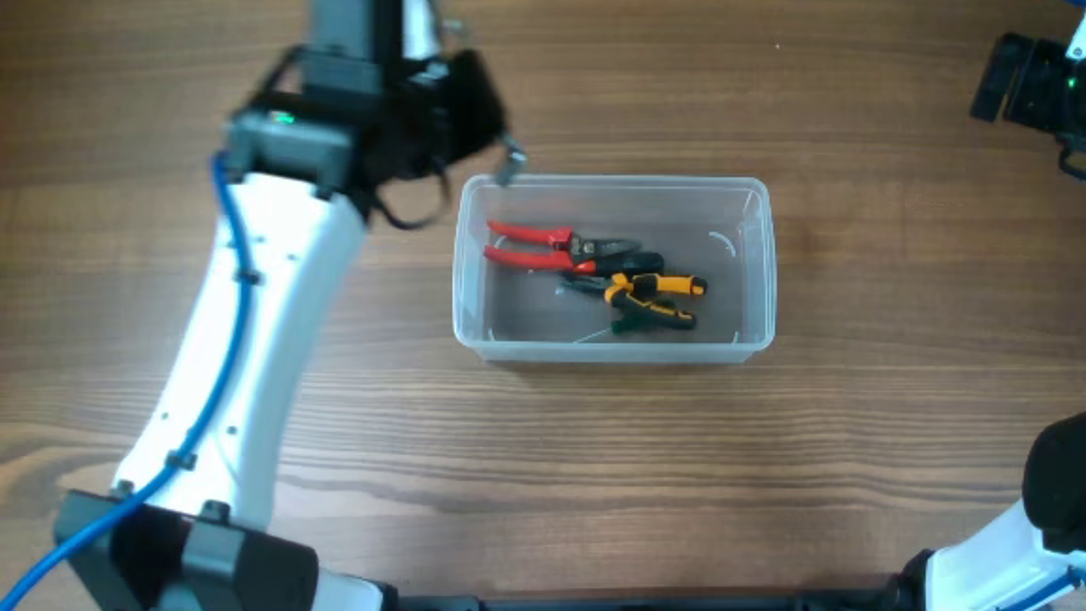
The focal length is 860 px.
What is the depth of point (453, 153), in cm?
63.8
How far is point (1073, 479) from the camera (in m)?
0.469
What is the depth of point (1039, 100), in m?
0.667
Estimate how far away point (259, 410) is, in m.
0.425
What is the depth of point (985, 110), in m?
0.697
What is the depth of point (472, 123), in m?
0.625
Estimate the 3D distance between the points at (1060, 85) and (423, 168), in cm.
48.4
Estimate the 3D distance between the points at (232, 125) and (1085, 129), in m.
0.584
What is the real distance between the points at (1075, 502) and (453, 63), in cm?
48.3
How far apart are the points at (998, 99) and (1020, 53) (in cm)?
3.7
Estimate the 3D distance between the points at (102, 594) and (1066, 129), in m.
0.704
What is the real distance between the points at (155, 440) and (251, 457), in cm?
4.4
